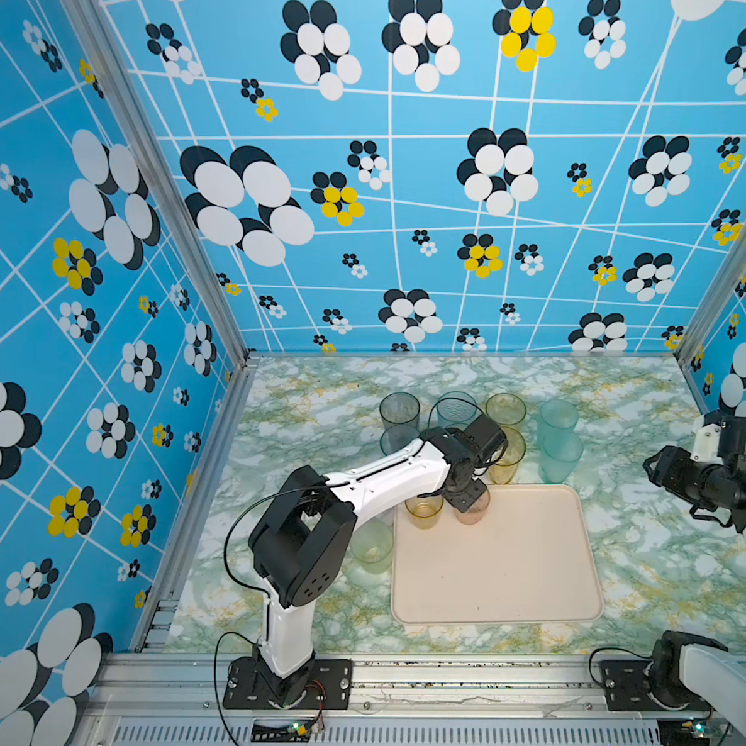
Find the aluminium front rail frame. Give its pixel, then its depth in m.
(400, 703), 0.739 m
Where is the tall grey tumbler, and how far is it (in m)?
(407, 408), 0.965 m
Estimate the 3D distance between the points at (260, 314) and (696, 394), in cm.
114.4
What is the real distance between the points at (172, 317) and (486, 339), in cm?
74.5
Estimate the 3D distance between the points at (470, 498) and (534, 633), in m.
0.26
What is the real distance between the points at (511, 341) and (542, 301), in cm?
14.4
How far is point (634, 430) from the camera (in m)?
1.08
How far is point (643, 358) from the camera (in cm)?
123.2
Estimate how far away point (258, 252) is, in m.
1.04
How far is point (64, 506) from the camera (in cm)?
69.1
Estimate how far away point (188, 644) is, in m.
0.80
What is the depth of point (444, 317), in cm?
118.4
